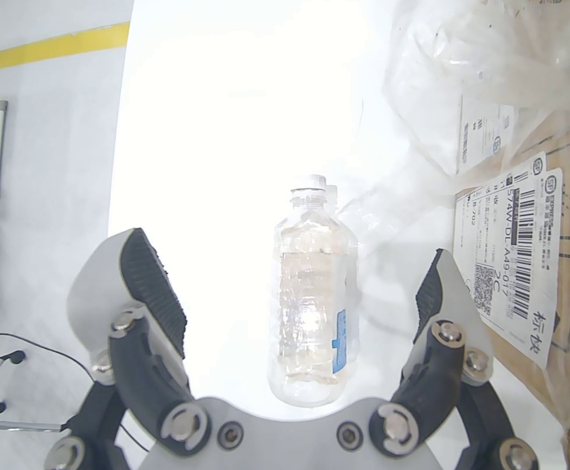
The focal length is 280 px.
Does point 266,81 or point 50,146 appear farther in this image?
point 50,146

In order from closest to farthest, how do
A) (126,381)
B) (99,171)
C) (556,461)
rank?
(126,381)
(556,461)
(99,171)

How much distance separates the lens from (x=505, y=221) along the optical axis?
133 millimetres

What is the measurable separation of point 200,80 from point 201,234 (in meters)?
0.163

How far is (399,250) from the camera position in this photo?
239mm

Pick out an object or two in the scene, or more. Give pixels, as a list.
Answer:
- clear water bottle (311,300)
- crumpled clear plastic bag (474,62)

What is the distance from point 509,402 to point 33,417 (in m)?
1.852

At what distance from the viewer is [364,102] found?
0.247 meters

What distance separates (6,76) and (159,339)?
6.180 ft

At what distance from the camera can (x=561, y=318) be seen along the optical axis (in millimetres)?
87

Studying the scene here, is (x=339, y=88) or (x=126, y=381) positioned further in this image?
(x=339, y=88)

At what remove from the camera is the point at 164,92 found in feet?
1.018

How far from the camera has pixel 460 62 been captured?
223mm

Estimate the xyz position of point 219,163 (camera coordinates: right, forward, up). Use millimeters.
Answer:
(-67, 291, 74)

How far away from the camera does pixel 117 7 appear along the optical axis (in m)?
1.070

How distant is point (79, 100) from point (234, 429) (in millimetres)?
1455

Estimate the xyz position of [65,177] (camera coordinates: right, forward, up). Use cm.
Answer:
(-89.3, 113.1, 23.4)

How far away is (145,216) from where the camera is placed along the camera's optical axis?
0.320 meters
